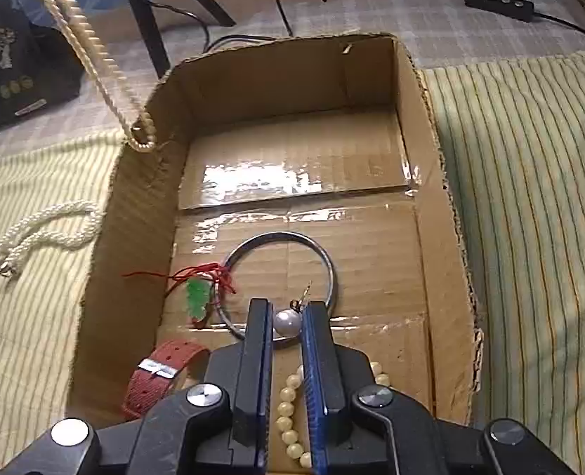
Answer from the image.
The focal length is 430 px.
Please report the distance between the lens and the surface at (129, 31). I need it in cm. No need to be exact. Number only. 46
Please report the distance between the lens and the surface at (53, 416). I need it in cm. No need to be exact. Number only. 24
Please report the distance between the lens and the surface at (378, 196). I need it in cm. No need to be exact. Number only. 26
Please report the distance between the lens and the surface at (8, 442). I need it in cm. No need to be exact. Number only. 23
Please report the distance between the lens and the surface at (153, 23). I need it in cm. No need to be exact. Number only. 35
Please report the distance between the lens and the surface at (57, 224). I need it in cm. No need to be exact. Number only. 32
